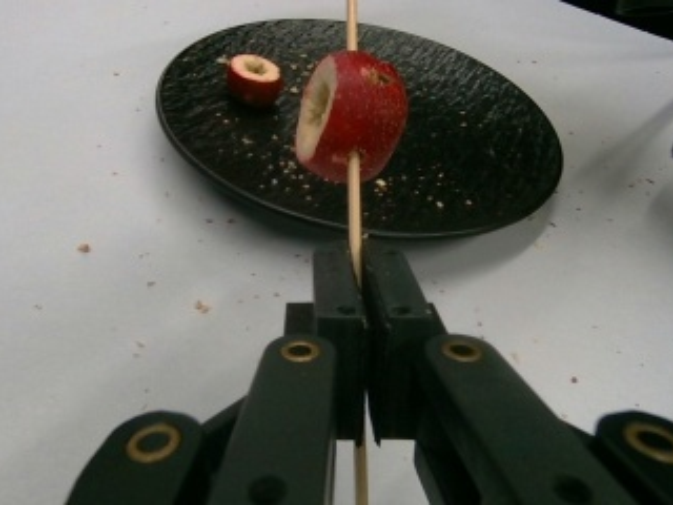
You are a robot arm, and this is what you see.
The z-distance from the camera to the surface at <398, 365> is 7.7 centimeters.
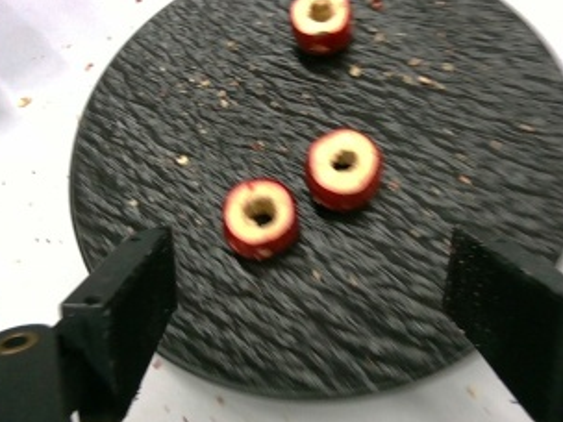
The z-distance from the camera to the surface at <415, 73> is 18.2 centimeters.
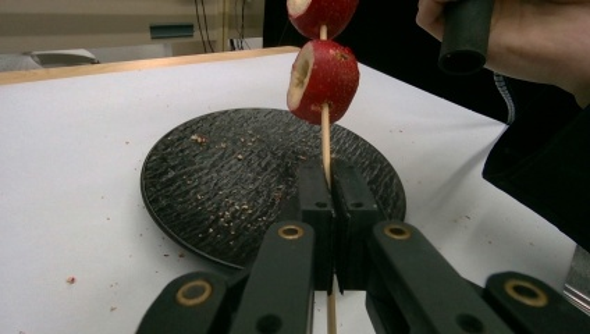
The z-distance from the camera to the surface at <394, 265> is 6.0 centimeters.
